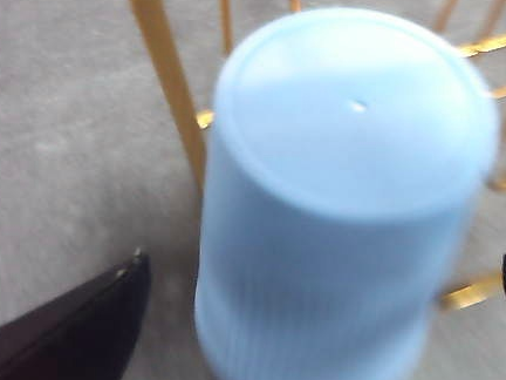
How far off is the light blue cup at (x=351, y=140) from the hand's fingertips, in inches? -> 1.7 inches.
